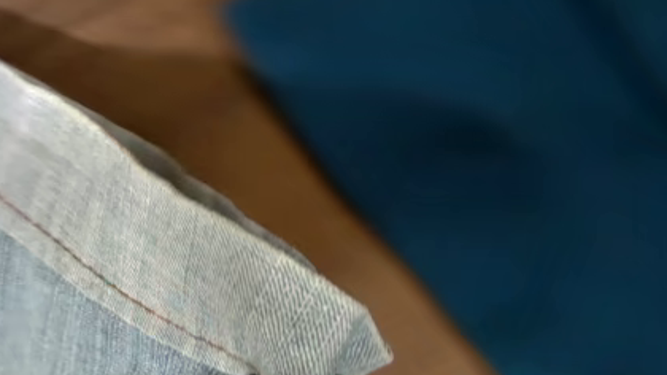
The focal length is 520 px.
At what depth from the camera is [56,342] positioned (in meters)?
0.156

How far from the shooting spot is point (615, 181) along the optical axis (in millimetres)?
149

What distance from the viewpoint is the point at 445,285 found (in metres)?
0.155

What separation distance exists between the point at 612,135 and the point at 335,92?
78mm

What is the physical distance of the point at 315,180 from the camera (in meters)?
0.157

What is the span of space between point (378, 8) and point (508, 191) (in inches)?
2.48

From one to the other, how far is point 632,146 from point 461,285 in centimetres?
6.1

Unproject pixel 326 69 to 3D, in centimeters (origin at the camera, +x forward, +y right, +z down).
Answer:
(14.8, -0.2, -3.3)

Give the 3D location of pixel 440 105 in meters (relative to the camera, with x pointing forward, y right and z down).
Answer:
(0.148, 0.030, -0.023)

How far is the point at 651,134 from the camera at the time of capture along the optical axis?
0.148 meters

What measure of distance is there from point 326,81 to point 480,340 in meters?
0.090

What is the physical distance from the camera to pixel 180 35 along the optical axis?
0.510 ft

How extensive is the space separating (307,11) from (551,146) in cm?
7.9

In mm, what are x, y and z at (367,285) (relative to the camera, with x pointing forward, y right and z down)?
(158, 10, 30)

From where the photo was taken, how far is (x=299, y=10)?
0.148m

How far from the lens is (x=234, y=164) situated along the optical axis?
158 mm

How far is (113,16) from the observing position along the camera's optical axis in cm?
15.6

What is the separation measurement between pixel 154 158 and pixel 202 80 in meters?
0.028
